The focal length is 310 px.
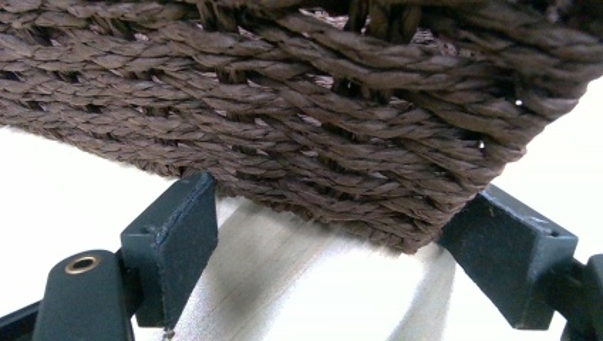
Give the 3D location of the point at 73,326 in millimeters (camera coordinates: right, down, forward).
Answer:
(-33, 23, 45)

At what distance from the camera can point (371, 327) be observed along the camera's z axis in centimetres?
9.6

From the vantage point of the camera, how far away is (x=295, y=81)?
5.9 centimetres

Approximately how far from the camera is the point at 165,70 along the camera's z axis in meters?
0.065

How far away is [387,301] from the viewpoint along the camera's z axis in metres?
0.099

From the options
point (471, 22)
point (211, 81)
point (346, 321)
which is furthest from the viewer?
point (346, 321)

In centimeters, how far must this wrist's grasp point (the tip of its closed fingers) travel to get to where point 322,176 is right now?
4.0

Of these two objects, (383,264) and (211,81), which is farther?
(383,264)

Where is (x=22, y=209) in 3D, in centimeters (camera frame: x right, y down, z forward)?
(-9.4, 1.3, 10.3)

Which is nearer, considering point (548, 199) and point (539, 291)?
point (539, 291)

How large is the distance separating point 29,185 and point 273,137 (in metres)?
0.095

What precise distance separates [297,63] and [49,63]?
63 mm

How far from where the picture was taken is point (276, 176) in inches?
3.09

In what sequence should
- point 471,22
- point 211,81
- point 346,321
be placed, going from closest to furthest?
point 471,22
point 211,81
point 346,321

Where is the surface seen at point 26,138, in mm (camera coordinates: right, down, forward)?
(-100, -12, 112)

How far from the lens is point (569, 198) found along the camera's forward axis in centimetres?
11.0

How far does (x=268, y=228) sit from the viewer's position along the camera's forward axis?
10.3cm

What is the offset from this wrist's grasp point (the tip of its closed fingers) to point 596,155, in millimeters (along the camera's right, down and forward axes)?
(114, -13, 16)

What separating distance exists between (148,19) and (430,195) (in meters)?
0.068

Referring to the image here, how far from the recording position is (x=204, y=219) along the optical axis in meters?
0.077

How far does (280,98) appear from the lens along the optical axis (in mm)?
63

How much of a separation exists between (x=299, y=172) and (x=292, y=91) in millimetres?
22

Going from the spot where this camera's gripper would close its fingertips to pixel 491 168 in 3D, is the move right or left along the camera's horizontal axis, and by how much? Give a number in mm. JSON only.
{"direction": "right", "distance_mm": 24}

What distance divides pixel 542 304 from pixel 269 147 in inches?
2.54

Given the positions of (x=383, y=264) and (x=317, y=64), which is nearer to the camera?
(x=317, y=64)

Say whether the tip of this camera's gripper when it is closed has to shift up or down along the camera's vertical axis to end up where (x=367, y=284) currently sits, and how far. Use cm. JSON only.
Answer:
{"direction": "down", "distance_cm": 3.1}

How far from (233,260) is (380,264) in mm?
49
